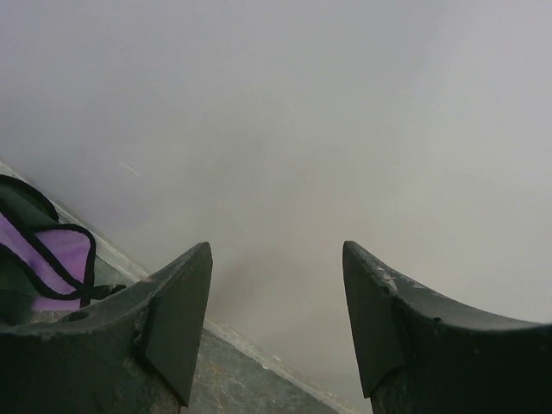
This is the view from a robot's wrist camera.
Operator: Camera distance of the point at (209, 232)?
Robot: About 36.4 cm.
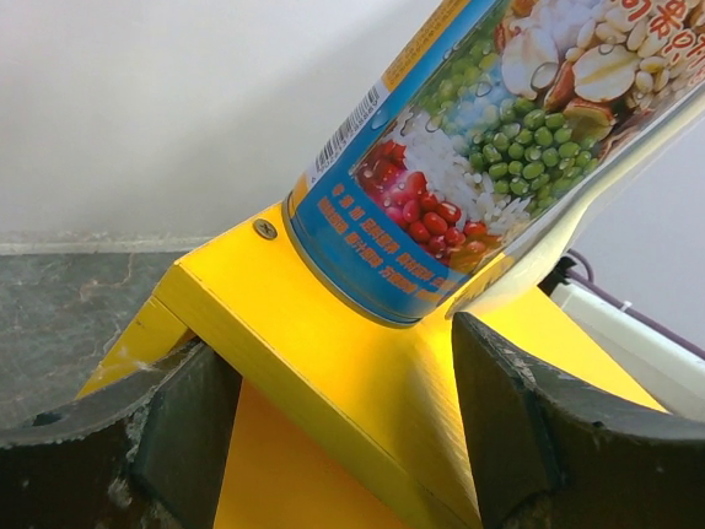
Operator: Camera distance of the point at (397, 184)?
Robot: About 12.1 cm.
